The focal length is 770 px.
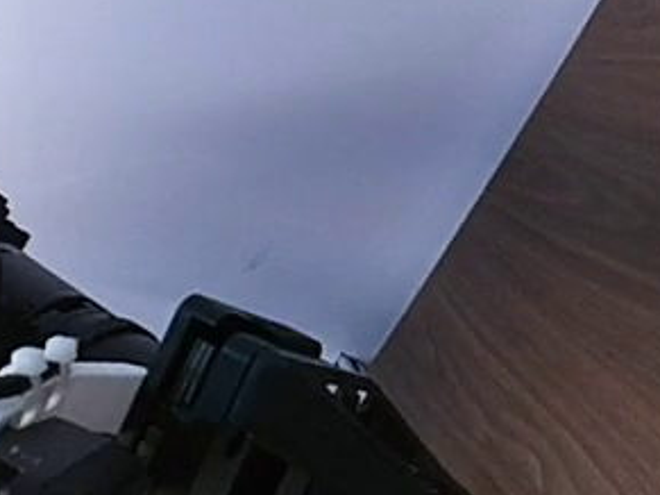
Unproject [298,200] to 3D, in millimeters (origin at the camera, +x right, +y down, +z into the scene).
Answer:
(-32, -47, 786)

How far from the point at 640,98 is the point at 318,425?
1.672 ft

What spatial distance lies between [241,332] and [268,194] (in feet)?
1.923

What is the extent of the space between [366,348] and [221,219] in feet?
0.721

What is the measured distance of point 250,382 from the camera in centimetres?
18.0

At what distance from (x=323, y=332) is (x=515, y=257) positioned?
0.269 metres

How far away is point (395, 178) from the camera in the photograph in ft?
2.618

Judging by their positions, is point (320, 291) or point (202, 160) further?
point (320, 291)

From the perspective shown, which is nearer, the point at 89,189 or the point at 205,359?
the point at 205,359

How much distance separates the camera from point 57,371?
0.199m

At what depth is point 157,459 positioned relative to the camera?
18.9 centimetres

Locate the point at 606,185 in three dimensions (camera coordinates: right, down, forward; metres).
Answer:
(0.218, -0.047, 0.578)

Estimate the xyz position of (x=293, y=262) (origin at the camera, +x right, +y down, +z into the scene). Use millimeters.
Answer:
(-38, 15, 805)

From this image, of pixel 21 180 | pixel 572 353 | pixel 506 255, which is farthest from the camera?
pixel 21 180

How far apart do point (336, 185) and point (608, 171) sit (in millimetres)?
298

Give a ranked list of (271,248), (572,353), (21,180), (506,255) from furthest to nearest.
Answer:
(271,248) → (21,180) → (506,255) → (572,353)

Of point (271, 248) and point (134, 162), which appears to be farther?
point (271, 248)

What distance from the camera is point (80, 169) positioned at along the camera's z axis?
0.735m

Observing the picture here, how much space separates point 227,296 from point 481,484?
364 millimetres

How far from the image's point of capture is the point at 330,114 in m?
0.765

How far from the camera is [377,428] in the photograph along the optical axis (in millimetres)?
214

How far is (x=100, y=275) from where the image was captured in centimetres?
77.2

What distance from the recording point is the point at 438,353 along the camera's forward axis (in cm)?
68.3
